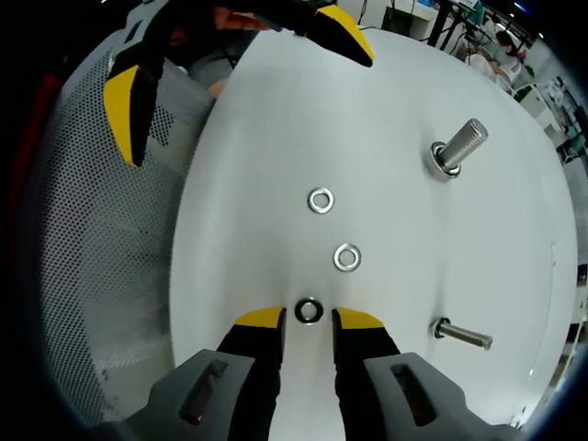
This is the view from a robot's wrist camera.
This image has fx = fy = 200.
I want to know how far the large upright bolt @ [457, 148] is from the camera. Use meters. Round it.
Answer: 0.11
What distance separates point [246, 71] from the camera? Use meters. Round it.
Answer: 0.19
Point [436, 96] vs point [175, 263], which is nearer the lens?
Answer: point [175, 263]
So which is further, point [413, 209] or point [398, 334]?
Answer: point [413, 209]
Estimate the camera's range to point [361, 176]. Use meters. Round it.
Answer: 0.15
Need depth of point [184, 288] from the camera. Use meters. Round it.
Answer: 0.13
